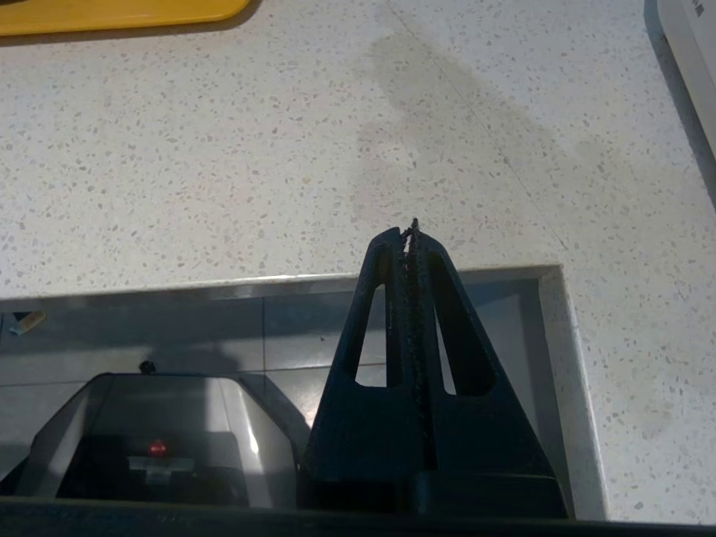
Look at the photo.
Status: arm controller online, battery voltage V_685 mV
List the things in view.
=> Black gripper, speckled countertop, yellow object, white object, grey and black device, tiled floor
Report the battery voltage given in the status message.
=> V_685 mV
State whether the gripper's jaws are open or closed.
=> The gripper's jaws are closed, or very nearly so.
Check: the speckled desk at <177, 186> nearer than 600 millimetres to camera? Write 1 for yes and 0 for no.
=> 1
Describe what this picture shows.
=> A black two-fingered gripper reaches over the edge of a pale speckled countertop, with a tiled floor and a grey and black device below and part of a yellow object at the top left.
